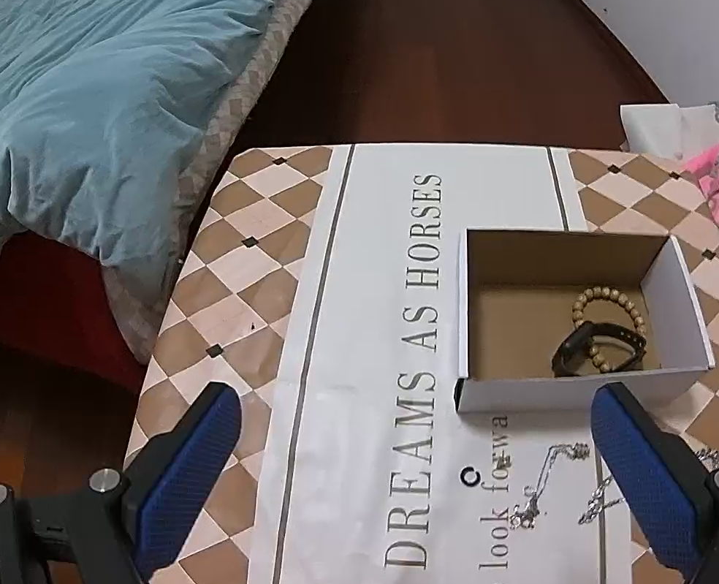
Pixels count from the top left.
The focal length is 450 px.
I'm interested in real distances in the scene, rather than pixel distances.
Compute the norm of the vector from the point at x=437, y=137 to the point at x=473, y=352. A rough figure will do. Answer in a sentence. The vector from the point at x=437, y=137 to the point at x=473, y=352 has a length of 97 cm.
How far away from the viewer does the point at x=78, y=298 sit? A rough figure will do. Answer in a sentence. In this image, the depth of the point at x=78, y=298 is roughly 48 cm.
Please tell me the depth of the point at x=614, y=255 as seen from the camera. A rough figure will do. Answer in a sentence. The distance between the lens and the point at x=614, y=255 is 32 cm.
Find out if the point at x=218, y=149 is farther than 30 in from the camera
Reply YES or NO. NO.
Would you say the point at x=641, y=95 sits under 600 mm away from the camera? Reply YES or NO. NO.
